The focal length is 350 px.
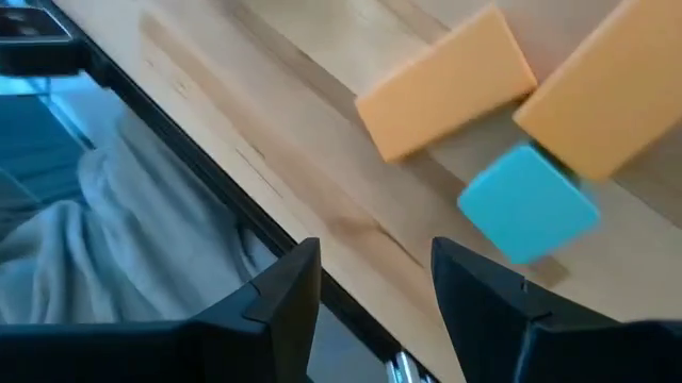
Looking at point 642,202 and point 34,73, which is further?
point 34,73

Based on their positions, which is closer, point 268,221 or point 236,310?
point 236,310

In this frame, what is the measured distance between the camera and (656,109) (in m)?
0.09

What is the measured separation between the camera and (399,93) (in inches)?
5.23

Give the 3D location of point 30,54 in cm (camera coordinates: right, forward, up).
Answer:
(-21.0, 22.7, 9.1)

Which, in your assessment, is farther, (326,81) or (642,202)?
(326,81)

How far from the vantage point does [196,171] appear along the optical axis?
23.6 centimetres

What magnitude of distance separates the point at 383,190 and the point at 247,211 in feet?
0.32

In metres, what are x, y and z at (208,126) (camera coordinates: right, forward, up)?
(-0.087, 0.215, 0.041)

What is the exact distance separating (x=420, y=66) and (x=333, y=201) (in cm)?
8.5

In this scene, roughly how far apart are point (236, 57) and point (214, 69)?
0.063 feet

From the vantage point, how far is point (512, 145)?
0.13 m

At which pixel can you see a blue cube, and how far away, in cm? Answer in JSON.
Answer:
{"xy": [529, 204], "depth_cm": 11.3}

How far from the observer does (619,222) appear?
4.83 inches

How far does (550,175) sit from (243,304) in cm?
9.7

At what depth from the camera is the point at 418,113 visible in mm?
131

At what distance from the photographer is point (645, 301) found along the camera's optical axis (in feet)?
0.42

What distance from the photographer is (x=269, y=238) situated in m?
0.22
